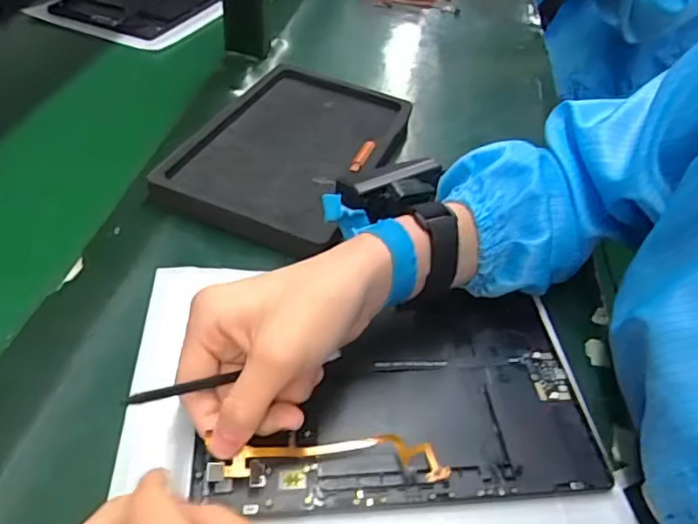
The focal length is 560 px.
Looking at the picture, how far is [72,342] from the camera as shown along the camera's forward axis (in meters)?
0.349

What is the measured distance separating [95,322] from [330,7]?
0.601 m

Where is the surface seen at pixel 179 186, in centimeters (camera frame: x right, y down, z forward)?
(-13.3, -5.9, 44.1)

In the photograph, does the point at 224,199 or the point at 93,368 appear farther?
the point at 224,199

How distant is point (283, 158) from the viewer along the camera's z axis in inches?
19.81

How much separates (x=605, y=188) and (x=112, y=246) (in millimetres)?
347

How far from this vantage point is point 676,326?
29.0cm

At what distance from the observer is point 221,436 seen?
0.945 ft

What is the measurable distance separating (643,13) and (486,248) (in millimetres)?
659

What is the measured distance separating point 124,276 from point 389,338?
19.1 centimetres

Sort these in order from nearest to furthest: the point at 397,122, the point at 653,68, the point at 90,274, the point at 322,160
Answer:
1. the point at 90,274
2. the point at 322,160
3. the point at 397,122
4. the point at 653,68

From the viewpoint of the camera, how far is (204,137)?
1.630 ft

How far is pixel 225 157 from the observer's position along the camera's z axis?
1.605 feet

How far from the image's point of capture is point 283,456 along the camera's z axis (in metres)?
0.304

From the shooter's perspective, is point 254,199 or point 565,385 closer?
point 565,385

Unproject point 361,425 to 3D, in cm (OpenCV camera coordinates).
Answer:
(0.8, 9.9, 34.0)

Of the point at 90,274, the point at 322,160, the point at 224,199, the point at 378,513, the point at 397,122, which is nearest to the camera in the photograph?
the point at 378,513

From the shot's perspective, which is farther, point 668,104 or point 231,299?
point 668,104

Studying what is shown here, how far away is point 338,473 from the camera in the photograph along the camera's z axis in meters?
0.311

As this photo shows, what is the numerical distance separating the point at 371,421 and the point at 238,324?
108mm

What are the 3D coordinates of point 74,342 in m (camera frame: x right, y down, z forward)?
(-0.172, 0.050, 0.350)

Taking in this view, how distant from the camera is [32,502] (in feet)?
0.917

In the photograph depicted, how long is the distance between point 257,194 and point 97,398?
201mm
